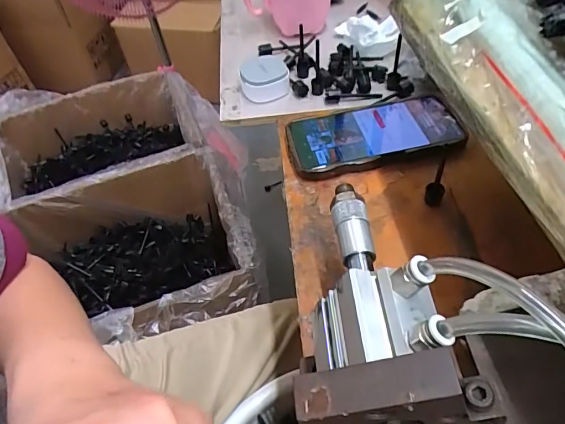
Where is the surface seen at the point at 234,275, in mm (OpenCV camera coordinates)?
(-73, 97, 636)

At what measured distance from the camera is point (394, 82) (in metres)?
0.471

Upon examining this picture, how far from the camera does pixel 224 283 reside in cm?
62.9

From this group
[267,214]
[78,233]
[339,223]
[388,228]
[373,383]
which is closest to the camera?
[373,383]

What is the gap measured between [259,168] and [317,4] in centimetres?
85.2

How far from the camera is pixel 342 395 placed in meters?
0.183

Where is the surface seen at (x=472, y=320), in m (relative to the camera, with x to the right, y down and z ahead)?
(0.082, 0.047, 0.182)

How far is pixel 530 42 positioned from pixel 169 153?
68.7 cm

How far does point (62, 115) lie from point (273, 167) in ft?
2.054

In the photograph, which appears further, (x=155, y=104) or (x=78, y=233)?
(x=155, y=104)

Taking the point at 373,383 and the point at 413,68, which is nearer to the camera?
the point at 373,383

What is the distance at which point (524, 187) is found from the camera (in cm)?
20.2

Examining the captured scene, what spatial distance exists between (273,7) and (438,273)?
51.8cm

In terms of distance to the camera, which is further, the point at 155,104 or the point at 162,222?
the point at 155,104

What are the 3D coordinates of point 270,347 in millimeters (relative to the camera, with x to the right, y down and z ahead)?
(-14, 152, 473)

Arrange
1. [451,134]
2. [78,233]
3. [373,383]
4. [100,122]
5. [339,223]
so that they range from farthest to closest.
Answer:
[100,122]
[78,233]
[451,134]
[339,223]
[373,383]

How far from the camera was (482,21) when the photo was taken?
26.8 cm

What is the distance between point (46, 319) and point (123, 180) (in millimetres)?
593

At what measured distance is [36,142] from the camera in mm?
1044

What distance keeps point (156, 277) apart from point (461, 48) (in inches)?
26.51

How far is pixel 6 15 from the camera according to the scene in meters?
1.489

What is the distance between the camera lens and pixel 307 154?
396 mm

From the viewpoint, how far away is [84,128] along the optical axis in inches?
40.60
